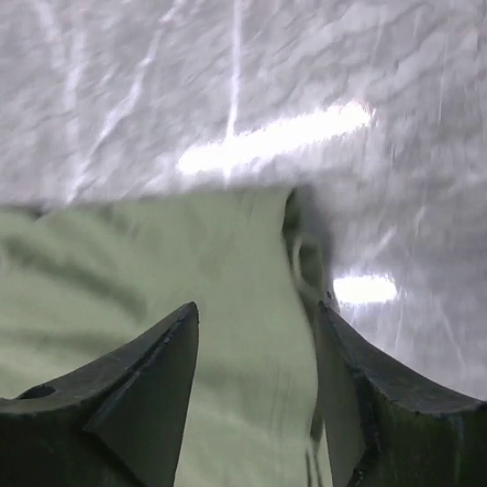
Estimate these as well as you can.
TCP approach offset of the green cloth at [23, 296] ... 9.4 cm
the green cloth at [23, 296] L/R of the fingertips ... left
